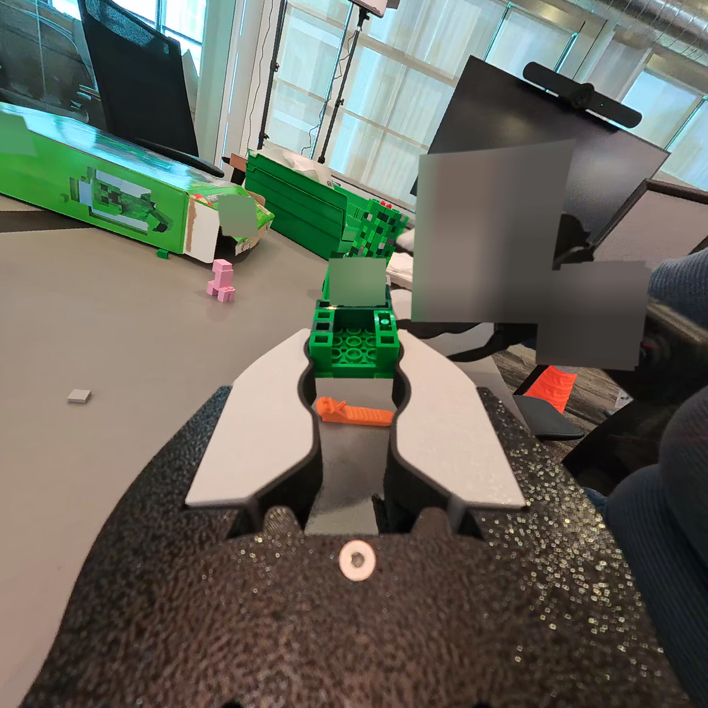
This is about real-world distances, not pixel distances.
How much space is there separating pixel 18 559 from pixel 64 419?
0.070 m

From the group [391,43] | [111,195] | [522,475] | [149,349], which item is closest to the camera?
[522,475]

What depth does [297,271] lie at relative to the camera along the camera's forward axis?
1.624ft

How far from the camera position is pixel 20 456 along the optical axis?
0.137 metres

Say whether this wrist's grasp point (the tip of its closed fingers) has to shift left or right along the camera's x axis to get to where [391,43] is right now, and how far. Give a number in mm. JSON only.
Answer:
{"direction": "right", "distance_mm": 405}

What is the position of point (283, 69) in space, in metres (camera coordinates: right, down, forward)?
(-0.839, -3.356, 3.509)

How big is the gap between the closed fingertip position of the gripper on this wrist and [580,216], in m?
3.243

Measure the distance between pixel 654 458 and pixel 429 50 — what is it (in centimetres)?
440.5

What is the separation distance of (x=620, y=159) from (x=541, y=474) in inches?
133.94

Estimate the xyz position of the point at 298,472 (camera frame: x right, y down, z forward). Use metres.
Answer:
(-0.013, 0.027, 0.068)

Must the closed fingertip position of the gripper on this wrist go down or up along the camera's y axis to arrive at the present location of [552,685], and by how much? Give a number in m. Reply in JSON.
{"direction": "down", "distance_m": 0.051}

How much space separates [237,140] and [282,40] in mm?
1157

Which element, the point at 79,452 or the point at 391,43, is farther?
the point at 391,43

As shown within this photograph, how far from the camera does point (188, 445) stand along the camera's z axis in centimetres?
7.4

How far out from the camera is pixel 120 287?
27.4cm

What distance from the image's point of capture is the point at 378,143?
3.667 meters

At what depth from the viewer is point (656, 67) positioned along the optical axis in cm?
290.7

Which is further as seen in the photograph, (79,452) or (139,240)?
(139,240)

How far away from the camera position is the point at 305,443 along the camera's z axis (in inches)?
2.93

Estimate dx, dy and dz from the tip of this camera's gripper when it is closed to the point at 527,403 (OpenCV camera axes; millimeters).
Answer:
(316, 100, 399)

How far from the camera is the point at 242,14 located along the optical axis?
10.113ft

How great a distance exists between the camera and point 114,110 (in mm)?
892

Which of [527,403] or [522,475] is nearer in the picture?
[522,475]

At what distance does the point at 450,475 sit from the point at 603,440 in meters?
0.734

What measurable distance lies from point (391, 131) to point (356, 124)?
0.439 metres

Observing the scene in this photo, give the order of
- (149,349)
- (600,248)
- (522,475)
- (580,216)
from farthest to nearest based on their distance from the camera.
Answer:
(580,216)
(600,248)
(149,349)
(522,475)

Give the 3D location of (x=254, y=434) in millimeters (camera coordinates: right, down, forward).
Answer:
(-26, 21, 77)
